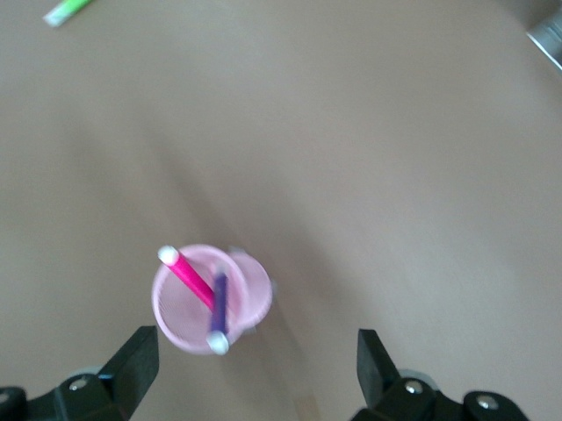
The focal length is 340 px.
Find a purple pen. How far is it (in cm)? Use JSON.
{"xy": [217, 339], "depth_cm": 27.4}
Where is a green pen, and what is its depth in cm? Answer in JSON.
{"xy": [59, 17], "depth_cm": 49.5}
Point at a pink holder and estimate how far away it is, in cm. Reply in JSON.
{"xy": [182, 315], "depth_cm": 30.5}
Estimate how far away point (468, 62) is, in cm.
37.5
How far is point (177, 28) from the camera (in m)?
0.459
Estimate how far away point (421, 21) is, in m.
0.393
